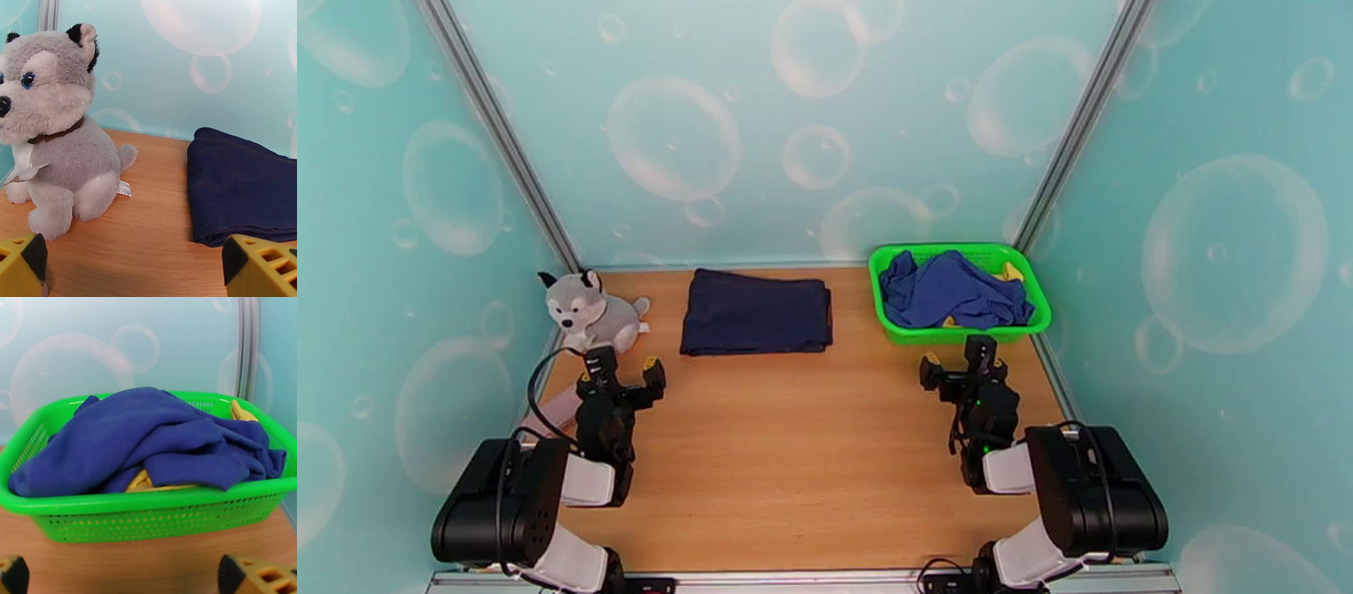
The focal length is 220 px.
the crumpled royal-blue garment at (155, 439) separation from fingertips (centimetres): 10.6
